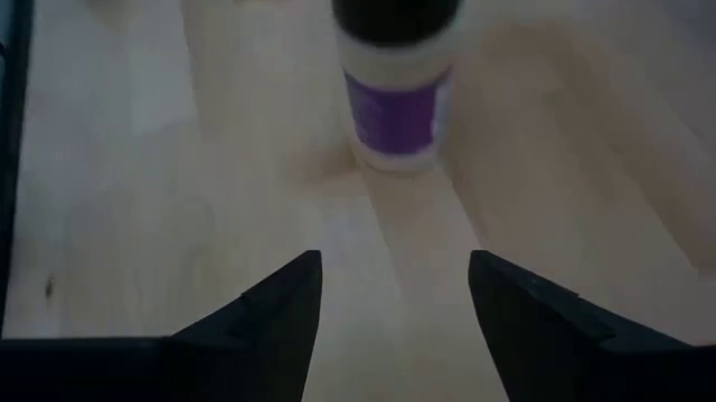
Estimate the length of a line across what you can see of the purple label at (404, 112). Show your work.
Actual size: about 4.0 cm
Edge pixels: (352, 114), (445, 112)
Size in the image = sqrt((445 - 352)^2 + (114 - 112)^2) = 93 px
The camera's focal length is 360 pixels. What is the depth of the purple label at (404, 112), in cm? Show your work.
Depth = focal length * actual size / size in the image = 360 * 4.0 / 93 = 15.5 cm
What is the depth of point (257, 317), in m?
0.064
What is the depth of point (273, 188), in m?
0.205
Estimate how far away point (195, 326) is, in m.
0.062
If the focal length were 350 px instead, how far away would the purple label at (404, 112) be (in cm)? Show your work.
Depth = focal length * actual size / size in the image = 350 * 4.0 / 93 = 15.1 cm
